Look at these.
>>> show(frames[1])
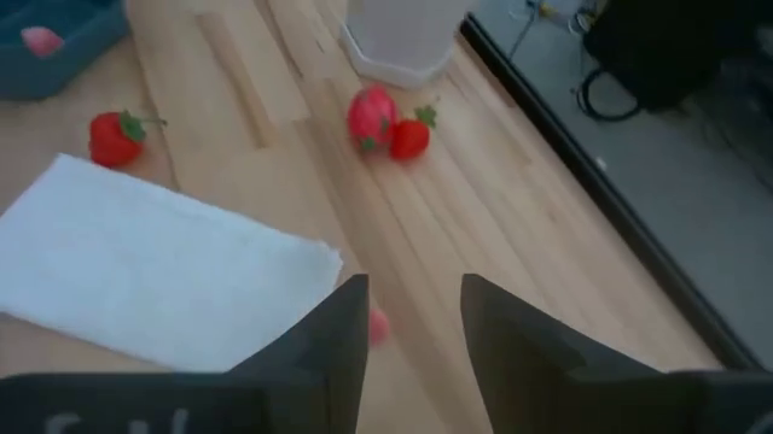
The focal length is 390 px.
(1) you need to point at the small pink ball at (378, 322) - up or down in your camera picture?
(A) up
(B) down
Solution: (B)
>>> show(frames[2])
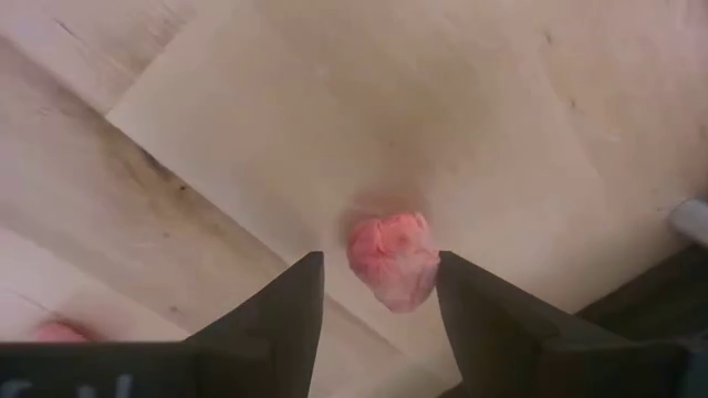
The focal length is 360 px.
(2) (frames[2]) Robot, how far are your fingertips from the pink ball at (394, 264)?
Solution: 0.3 centimetres
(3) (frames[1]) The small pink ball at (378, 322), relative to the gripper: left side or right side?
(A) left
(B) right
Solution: (A)
